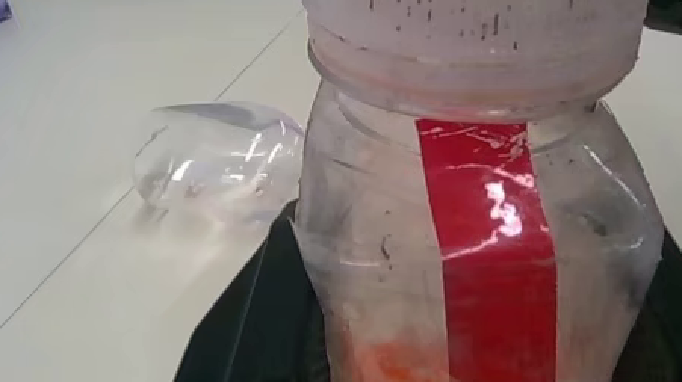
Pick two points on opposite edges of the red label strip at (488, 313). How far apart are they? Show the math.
Physical size: about 1.1 cm
Endpoints: (446, 318), (557, 307)
Size in the image = sqrt((557 - 446)^2 + (318 - 307)^2) = 112 px
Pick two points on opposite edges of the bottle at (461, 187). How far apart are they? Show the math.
Physical size: about 3.9 cm
Endpoints: (301, 187), (646, 187)
Size in the image = 646 - 301 = 345 px
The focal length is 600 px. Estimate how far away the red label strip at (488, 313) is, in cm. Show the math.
Distance = focal length * physical size / size in the image = 600 * 1.1 / 112 = 5.9 cm
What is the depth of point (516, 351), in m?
0.061
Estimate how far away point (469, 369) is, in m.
0.062
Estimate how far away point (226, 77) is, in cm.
46.8
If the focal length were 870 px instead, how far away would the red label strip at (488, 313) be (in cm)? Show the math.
Distance = focal length * physical size / size in the image = 870 * 1.1 / 112 = 8.5 cm
